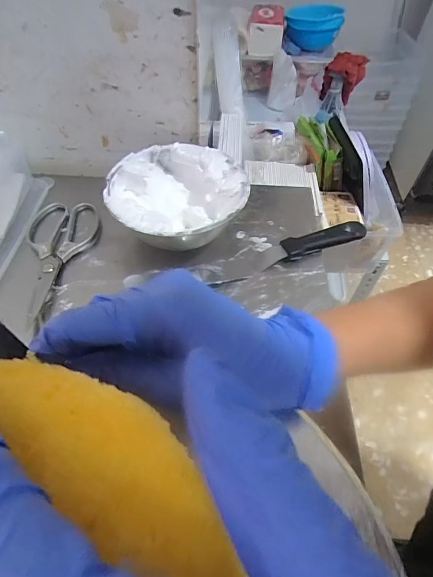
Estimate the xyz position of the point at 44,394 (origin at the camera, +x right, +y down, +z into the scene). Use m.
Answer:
(-0.046, 0.028, 0.096)

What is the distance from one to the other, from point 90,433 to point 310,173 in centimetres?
68.4

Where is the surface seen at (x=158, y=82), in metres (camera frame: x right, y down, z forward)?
(-0.070, -0.249, 0.430)

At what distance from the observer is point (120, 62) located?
0.418 metres

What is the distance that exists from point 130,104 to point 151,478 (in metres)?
0.479

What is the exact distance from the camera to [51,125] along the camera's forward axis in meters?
0.488

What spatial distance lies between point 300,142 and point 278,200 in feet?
0.886

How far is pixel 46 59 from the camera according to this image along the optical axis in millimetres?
422

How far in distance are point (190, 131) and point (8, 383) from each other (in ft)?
1.480

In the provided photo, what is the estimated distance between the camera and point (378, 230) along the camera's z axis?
678 millimetres

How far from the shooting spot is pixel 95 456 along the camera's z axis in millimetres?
86

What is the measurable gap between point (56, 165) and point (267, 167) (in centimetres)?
38.7

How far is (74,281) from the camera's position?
1.362 ft

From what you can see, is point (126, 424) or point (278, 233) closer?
point (126, 424)

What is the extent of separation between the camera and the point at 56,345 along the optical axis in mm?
139

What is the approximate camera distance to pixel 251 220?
0.487m

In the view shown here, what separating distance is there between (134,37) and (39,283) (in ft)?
0.968

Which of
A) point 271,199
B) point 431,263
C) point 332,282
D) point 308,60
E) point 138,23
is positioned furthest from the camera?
point 431,263

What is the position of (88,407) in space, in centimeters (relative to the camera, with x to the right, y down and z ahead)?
(-3.3, 3.1, 9.3)

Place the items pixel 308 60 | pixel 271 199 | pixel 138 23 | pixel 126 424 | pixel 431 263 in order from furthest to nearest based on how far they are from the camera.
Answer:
pixel 431 263, pixel 308 60, pixel 271 199, pixel 138 23, pixel 126 424

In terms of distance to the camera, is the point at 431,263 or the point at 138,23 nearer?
the point at 138,23

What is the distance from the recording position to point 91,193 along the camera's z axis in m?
0.512

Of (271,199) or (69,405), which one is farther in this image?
(271,199)
